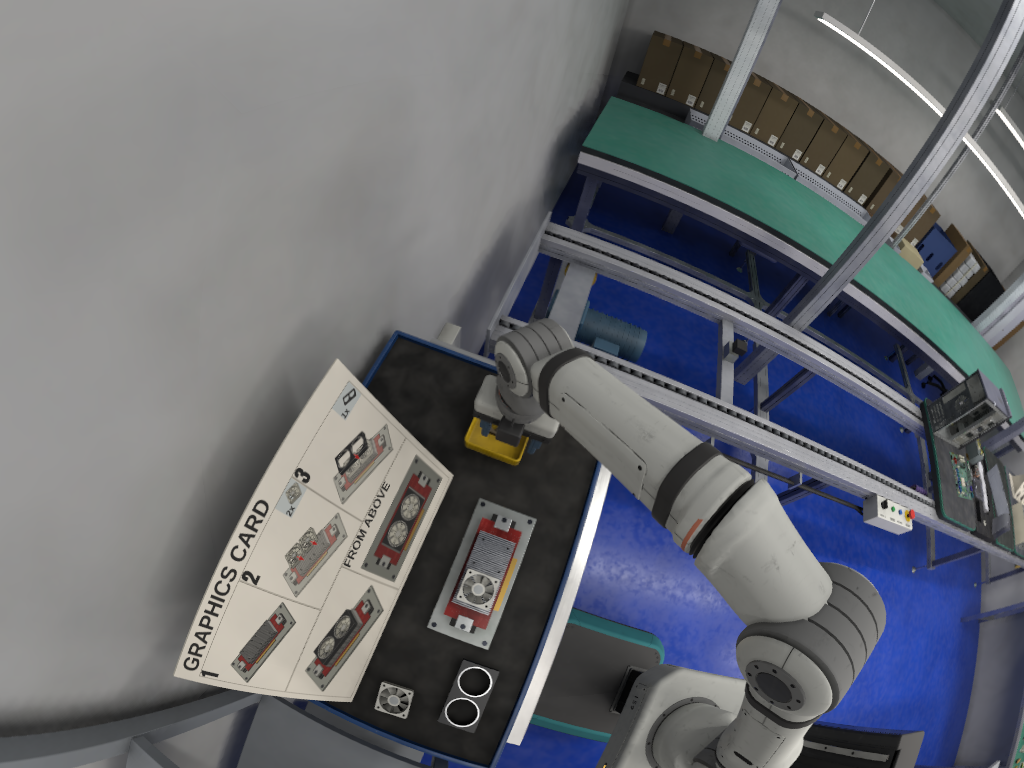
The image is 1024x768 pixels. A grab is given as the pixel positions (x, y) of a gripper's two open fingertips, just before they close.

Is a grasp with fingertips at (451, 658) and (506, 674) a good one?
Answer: No

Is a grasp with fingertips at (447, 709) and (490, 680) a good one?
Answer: No

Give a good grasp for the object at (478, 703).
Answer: [[443, 686], [494, 703]]

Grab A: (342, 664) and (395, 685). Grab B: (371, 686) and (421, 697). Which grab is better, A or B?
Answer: B

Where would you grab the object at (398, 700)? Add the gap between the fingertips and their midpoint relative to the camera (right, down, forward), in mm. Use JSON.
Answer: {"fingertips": [[370, 692], [418, 707]], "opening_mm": 75, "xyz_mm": [-179, 479, 456]}

